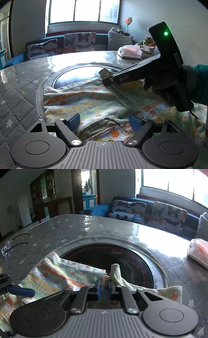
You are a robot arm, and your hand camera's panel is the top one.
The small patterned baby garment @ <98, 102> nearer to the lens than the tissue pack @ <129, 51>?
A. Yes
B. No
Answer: A
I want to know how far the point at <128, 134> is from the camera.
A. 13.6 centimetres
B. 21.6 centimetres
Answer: A
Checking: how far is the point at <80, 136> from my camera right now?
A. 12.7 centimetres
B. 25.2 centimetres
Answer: A
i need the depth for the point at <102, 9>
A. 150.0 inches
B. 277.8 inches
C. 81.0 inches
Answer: C
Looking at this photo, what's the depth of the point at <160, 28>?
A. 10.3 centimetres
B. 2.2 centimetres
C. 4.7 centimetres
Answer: A
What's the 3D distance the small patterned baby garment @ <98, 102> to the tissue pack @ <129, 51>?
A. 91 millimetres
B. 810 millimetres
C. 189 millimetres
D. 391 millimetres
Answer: D
